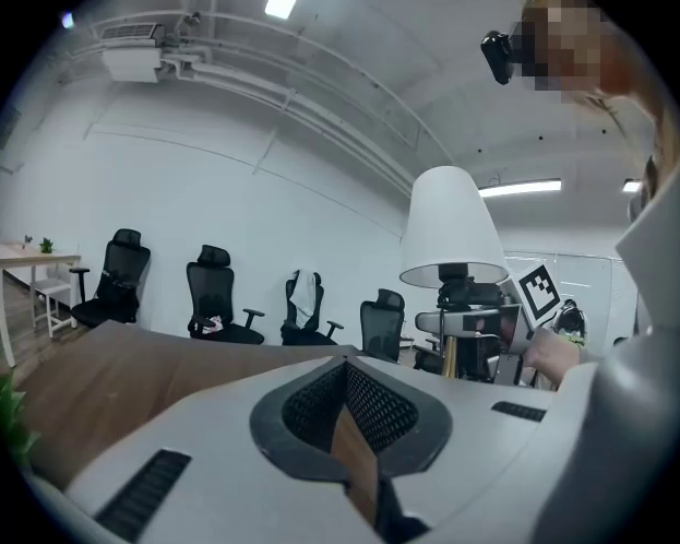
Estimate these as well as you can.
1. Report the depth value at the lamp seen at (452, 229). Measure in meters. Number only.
0.173
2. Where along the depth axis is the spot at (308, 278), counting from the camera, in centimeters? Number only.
189.4
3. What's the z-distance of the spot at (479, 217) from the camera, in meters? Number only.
0.171
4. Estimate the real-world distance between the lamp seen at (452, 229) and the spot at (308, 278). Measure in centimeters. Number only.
179.7
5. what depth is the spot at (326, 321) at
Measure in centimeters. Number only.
192.2
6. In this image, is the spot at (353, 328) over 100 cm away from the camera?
Yes
